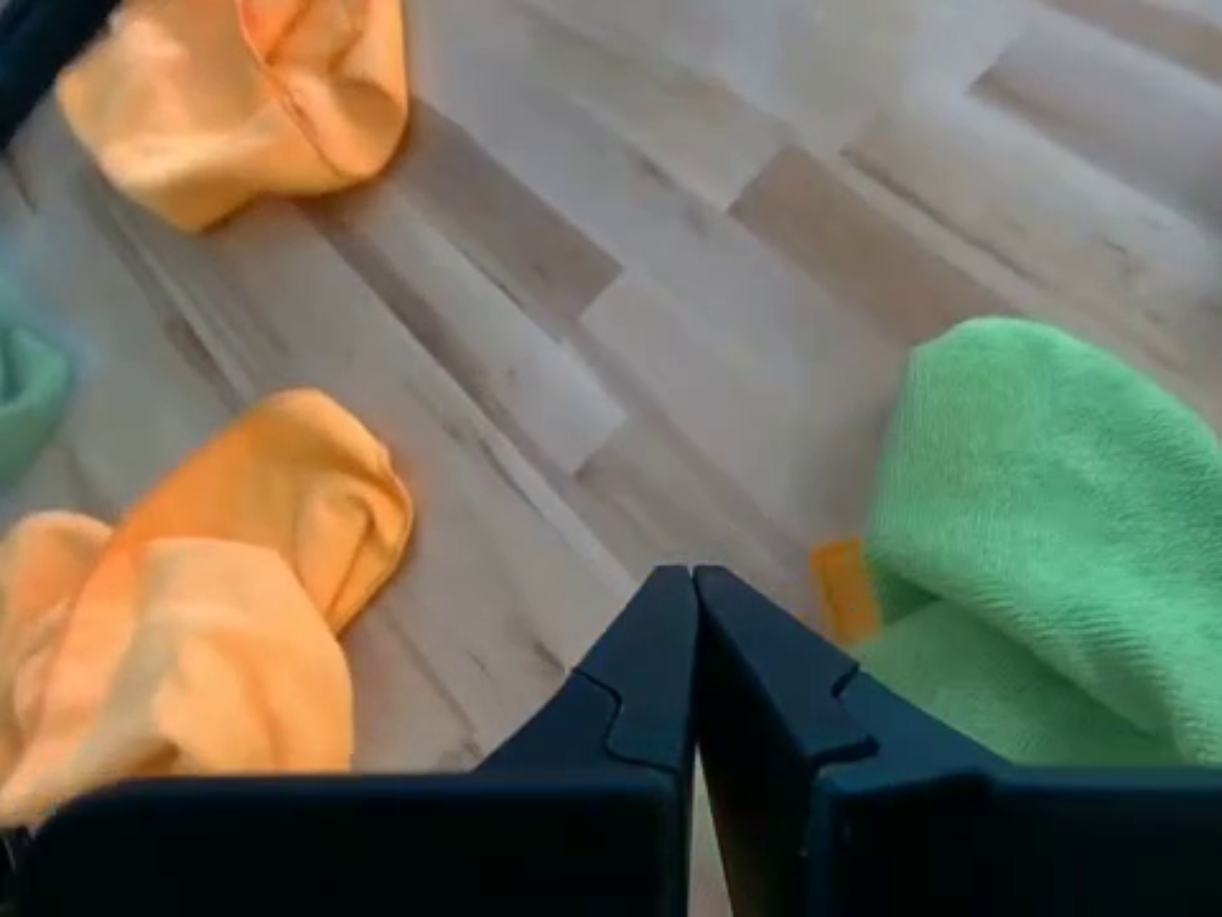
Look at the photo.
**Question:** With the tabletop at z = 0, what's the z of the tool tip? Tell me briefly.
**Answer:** The fingertips are 19.4 centimeters off the tabletop.

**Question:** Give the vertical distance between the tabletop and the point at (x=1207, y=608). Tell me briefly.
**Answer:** Relative to the tabletop, the height of the point at (x=1207, y=608) is 5.9 centimeters.

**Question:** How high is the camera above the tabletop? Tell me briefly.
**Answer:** The camera is 30.1 centimeters above the tabletop.

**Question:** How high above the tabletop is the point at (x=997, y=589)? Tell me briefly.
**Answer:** The point at (x=997, y=589) is 5.8 centimeters above the tabletop.

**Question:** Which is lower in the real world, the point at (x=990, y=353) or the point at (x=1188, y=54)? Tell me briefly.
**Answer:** The one that's lower is the point at (x=1188, y=54).

